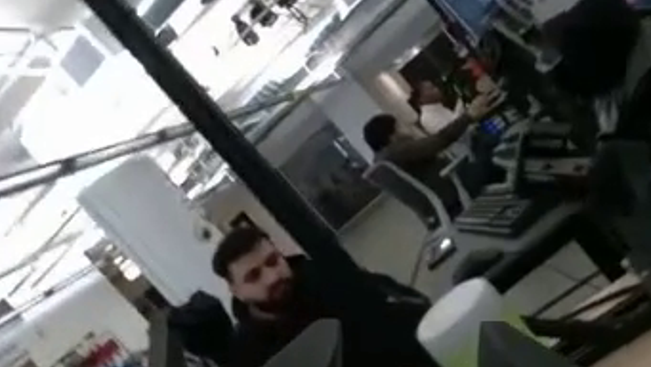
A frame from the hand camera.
Prompt: How much distance separates the camera from the spot at pixel 487,222? Roughly is fine.
Response: 5 feet

Prompt: What depth would a depth sensor at the camera report for the spot at pixel 571,345? Roughly is fine.
Response: 3 feet

Prompt: How far does the spot at pixel 401,2 lie from the point of view of this shot? Roughly is fine.
Response: 18 feet

Prompt: What's the range from the camera to the spot at pixel 193,230? Roughly is fine.
Response: 16 feet

Prompt: quick q: the spot at pixel 0,259 under 40 feet from the cam?
Response: yep

Prompt: Could you estimate how far the spot at pixel 293,62 is from the camera? Roughly is fine.
Response: 17 feet

Prompt: Straight-line distance, the spot at pixel 193,230 to the spot at pixel 293,62? Roughly is fine.
Response: 5 feet

Prompt: What depth would a depth sensor at the camera report for the spot at pixel 161,184? Roughly is fine.
Response: 16 feet

